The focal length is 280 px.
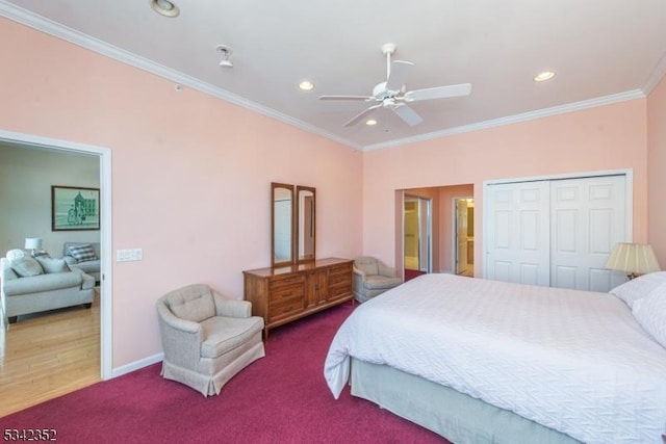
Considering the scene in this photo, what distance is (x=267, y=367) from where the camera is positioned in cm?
282

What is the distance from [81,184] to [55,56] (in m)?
5.16

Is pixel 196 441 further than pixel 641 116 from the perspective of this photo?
No

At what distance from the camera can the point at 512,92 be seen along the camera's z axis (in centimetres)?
332

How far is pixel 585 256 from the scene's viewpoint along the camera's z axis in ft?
12.1

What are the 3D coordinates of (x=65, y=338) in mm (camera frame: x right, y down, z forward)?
(-3234, 1407, 3422)

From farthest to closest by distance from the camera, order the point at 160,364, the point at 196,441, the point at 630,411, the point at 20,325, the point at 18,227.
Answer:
the point at 18,227, the point at 20,325, the point at 160,364, the point at 196,441, the point at 630,411

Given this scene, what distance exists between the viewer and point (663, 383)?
1.29m

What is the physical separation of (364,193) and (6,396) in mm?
5229

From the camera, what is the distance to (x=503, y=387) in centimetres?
163

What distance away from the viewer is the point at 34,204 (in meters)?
5.71

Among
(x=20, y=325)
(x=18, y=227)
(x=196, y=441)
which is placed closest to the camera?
(x=196, y=441)

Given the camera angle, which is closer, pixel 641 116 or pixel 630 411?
pixel 630 411

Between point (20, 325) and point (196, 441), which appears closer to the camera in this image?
point (196, 441)

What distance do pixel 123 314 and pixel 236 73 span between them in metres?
2.64

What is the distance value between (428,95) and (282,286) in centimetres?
264

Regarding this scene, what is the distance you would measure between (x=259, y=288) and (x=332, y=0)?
2.92 metres

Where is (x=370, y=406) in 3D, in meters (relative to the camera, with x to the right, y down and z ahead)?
(0.30, 1.47, 2.27)

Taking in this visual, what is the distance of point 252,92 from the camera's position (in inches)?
134

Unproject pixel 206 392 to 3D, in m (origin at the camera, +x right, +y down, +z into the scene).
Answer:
(-1.05, 1.42, 2.36)

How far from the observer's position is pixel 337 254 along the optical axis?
17.0ft

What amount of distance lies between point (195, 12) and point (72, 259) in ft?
20.6

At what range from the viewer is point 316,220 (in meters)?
4.75
